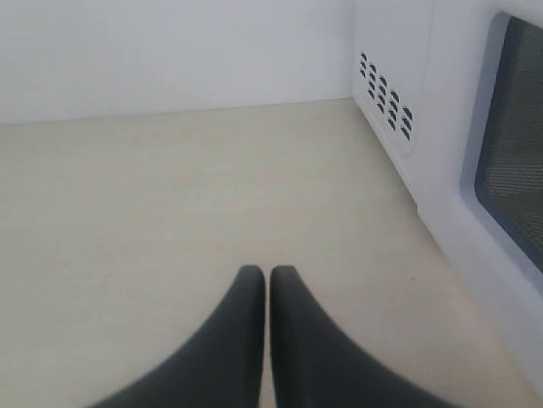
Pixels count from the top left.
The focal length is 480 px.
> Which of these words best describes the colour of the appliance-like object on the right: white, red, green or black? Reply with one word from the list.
White
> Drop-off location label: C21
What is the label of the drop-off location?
C21
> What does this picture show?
A mostly bare, light beige surface in front of a white wall, with a white vented object with a dark panel on the right and dark gripper fingers at the bottom.
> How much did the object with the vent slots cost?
The photo can't tell.
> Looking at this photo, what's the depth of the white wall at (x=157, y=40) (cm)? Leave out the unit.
58.6
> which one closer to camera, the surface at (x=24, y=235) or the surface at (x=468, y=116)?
surface at (x=468, y=116)
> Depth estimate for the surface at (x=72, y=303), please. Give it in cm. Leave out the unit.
37.4
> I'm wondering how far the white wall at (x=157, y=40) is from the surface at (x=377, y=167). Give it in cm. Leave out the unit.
31.0
